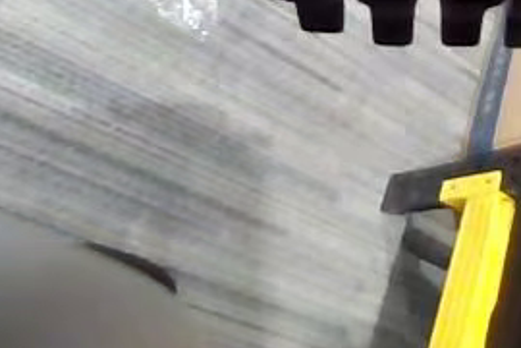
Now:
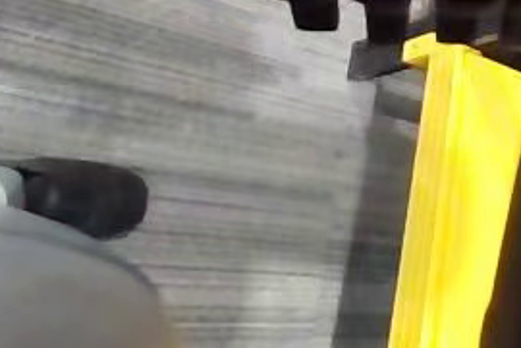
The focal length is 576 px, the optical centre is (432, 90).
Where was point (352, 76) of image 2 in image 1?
[385, 208]
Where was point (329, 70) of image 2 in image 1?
[364, 198]
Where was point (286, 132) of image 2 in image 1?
[316, 254]
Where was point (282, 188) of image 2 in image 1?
[301, 311]
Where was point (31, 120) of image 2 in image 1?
[91, 204]
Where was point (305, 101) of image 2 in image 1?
[339, 226]
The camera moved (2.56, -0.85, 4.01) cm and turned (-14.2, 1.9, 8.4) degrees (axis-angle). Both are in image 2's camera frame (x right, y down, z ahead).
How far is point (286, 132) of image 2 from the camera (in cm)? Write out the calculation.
In image 1: (316, 254)
Lens distortion: small
Corrected for the turn = (316, 254) rotated by (14.2, -1.9, -8.4) degrees = (315, 124)
Disparity in x = 315 - 286 = 29 px
Pixels from centre = 315 - 432 = -117 px
Depth = (focal length * move right - pixels from centre * move ahead) / disparity = (576 * 2.56 - (-117) * 4.01) / 29 = (1474.56 - (-469.17)) / 29 = 1943.73 / 29 = 67.0 cm
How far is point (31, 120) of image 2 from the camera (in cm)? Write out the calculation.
In image 1: (91, 204)
Lens distortion: small
Corrected for the turn = (91, 204) rotated by (14.2, -1.9, -8.4) degrees = (85, 110)
Disparity in x = 85 - 31 = 54 px
Pixels from centre = 85 - 432 = -347 px
Depth = (focal length * move right - pixels from centre * move ahead) / disparity = (576 * 2.56 - (-347) * 4.01) / 54 = (1474.56 - (-1391.47)) / 54 = 2866.03 / 54 = 53.1 cm
